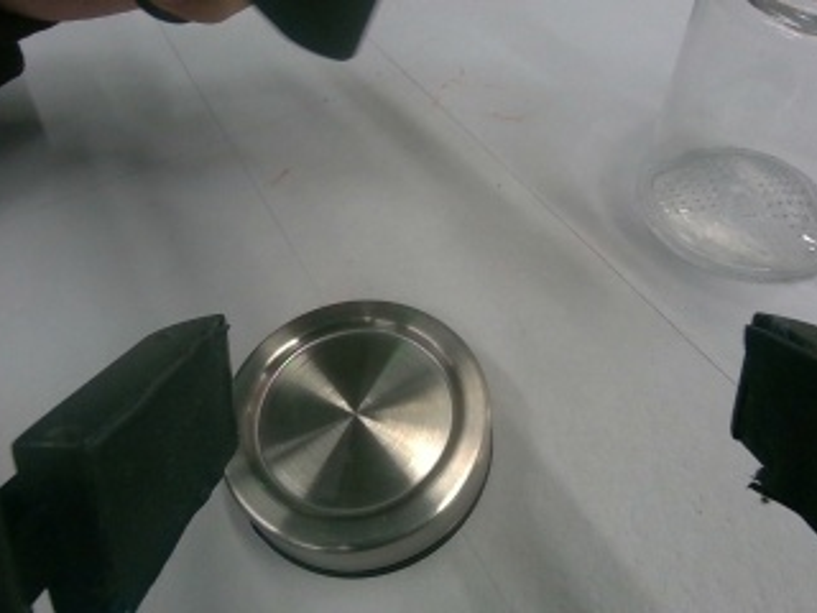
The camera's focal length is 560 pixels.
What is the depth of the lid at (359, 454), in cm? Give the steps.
True span: about 7.2 cm
Edge pixels: (359, 302), (359, 573)
Span in pixels = 573 - 302 = 271 px
Depth = focal length * true span / span in pixels = 560 * 7.2 / 271 = 14.9 cm
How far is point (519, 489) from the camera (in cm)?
15.0
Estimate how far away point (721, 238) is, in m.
0.197
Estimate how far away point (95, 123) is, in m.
0.258
